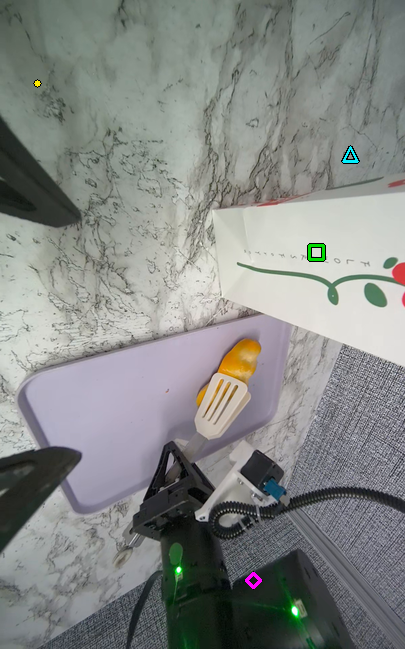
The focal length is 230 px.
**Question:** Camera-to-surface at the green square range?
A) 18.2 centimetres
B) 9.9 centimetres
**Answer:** A

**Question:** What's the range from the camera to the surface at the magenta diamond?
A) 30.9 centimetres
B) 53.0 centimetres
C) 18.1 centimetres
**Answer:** C

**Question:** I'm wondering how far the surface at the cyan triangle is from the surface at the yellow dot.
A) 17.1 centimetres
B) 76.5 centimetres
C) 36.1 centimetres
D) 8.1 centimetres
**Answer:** C

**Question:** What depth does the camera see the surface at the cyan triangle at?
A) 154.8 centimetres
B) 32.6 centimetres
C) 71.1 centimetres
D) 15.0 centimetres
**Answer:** B

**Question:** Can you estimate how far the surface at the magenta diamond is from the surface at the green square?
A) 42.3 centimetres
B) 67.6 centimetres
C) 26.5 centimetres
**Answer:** C

